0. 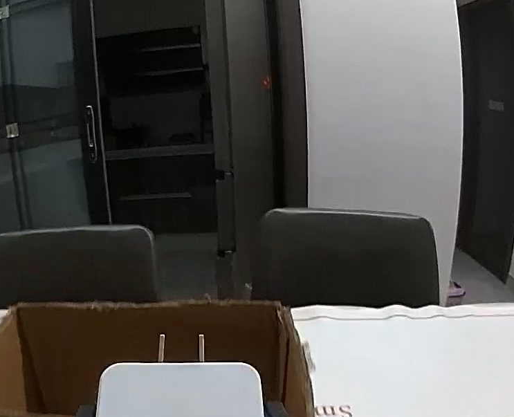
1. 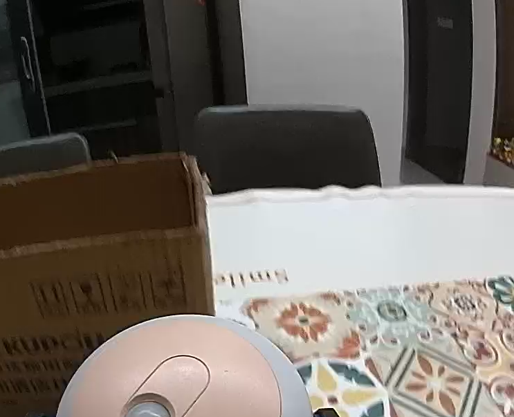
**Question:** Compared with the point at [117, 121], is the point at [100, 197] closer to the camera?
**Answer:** Yes

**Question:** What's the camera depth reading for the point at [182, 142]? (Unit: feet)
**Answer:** 5.6 feet

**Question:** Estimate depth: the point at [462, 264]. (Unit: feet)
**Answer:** 1.6 feet

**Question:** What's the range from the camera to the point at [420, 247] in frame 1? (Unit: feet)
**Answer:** 1.7 feet

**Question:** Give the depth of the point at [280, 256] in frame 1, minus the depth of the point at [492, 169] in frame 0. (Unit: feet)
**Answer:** -8.2 feet

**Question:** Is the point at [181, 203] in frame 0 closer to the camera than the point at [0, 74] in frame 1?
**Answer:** No

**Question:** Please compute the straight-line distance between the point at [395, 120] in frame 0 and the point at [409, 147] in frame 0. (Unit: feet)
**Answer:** 0.3 feet

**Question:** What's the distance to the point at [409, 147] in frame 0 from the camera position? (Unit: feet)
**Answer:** 4.7 feet

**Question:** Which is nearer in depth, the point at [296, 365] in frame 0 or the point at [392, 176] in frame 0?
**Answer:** The point at [296, 365] in frame 0

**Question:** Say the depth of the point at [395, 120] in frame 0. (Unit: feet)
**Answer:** 4.6 feet

